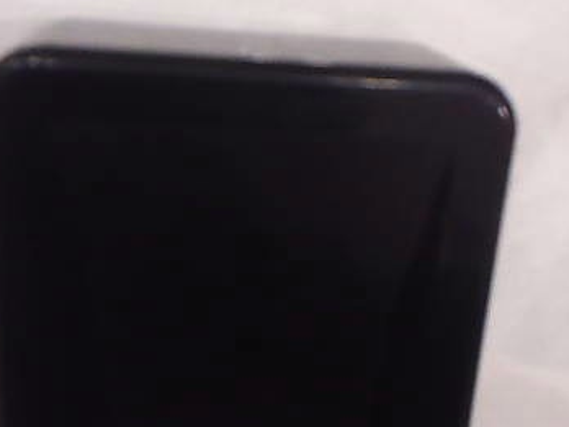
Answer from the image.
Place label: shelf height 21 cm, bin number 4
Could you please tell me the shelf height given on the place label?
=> The shelf height given is 21 cm.
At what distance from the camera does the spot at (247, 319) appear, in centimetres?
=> Approx. 8.4 cm
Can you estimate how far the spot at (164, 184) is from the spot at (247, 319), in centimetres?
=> Approx. 1.8 cm
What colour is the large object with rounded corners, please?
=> Black
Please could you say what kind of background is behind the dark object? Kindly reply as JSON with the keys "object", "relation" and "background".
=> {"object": "dark object with rounded corners", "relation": "in front of", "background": "plain pale surface"}
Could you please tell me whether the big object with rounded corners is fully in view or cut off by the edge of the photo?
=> It is cut off by the edge of the photo.
